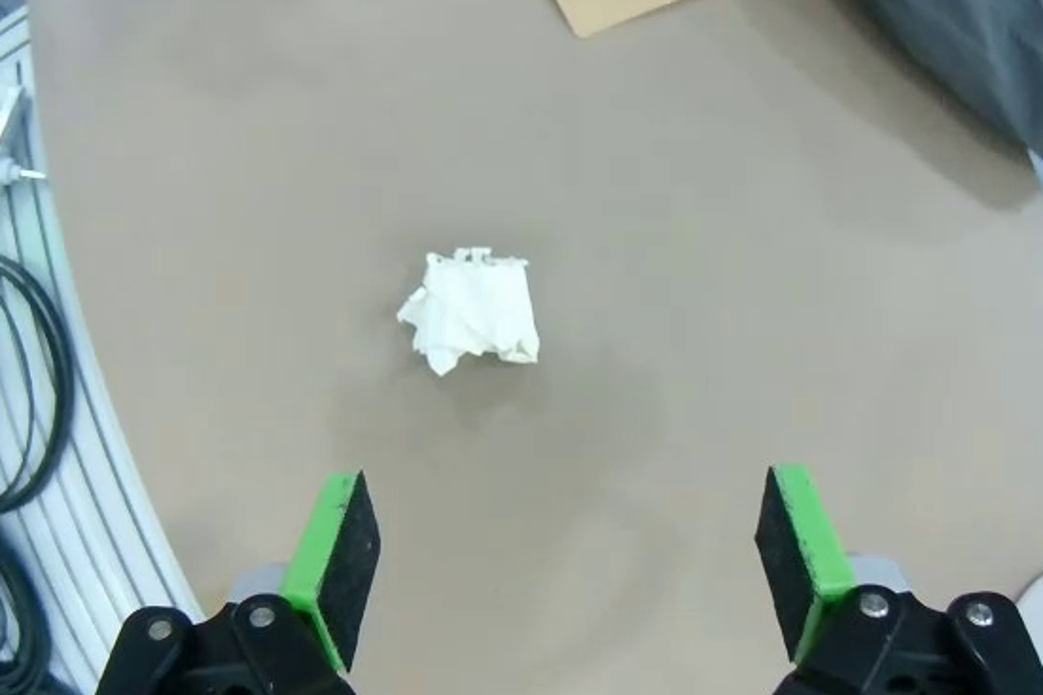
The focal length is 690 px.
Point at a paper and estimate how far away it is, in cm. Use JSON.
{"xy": [472, 309], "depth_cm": 32.2}
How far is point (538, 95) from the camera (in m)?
0.358
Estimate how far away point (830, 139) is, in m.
0.381
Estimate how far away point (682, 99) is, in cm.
36.9
